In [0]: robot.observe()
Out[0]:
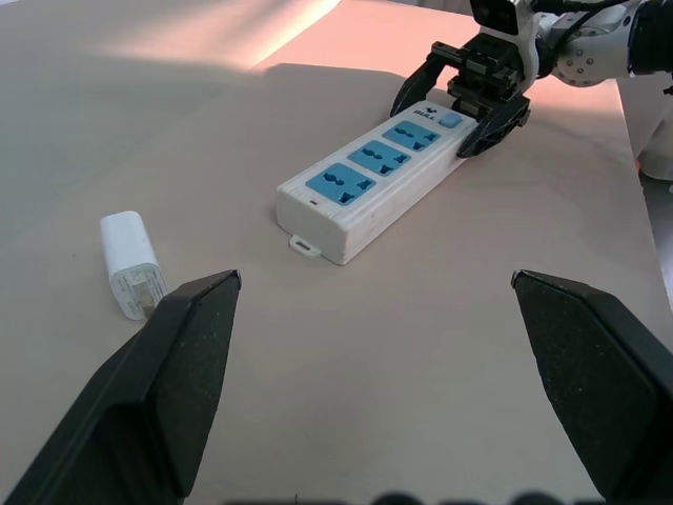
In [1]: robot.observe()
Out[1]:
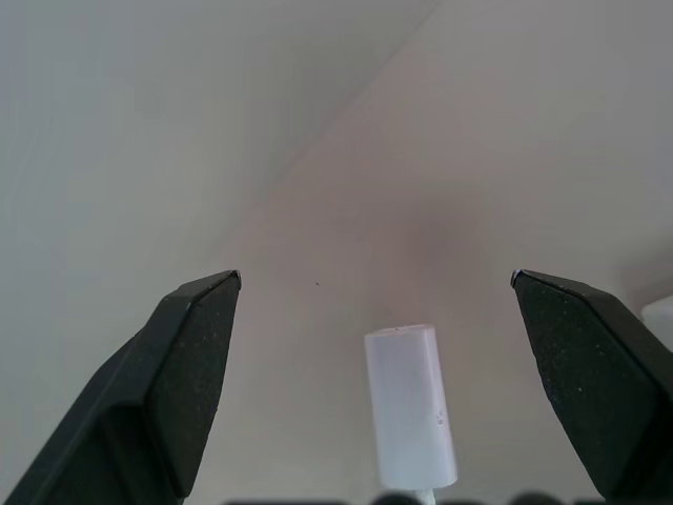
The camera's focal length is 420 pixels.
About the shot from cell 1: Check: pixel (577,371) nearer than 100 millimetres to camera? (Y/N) Y
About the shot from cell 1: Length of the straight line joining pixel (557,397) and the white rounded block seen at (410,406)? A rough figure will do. 50 millimetres
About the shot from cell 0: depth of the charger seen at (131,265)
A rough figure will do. 209 millimetres
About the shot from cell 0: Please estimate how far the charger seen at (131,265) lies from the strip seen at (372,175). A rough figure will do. 154 millimetres
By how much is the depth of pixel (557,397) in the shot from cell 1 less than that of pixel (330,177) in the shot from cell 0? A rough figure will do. 189 millimetres
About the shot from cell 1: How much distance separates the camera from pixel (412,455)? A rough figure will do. 123 millimetres
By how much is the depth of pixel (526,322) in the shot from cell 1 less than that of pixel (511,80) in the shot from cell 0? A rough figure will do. 230 millimetres
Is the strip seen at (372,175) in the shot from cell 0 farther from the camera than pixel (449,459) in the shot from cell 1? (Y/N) Y
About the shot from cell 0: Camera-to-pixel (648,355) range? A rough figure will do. 62 millimetres
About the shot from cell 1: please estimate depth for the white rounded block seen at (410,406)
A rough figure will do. 124 millimetres
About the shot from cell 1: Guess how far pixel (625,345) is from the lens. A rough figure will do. 65 millimetres
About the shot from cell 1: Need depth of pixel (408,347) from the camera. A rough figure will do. 125 millimetres
